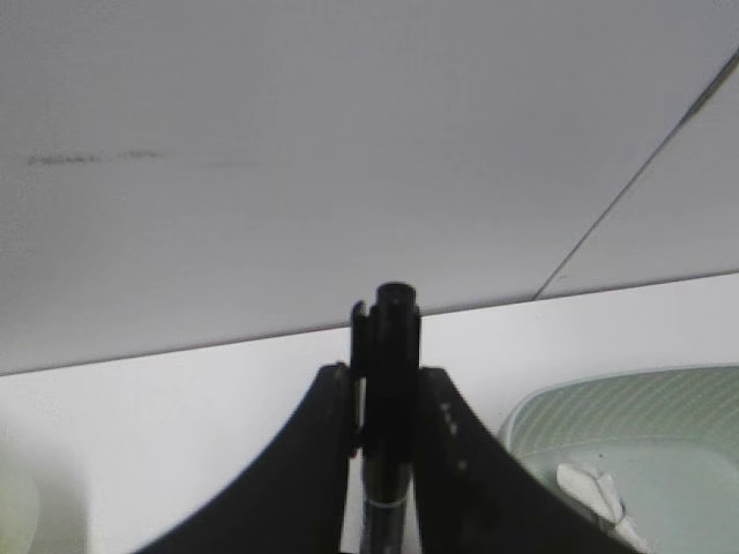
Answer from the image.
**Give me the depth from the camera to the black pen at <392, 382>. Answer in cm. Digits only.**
10.6

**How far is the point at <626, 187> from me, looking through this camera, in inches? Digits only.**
12.3

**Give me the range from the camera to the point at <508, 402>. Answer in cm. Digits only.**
35.2

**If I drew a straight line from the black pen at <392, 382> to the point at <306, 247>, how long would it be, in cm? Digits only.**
18.1

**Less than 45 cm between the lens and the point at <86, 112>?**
Yes.

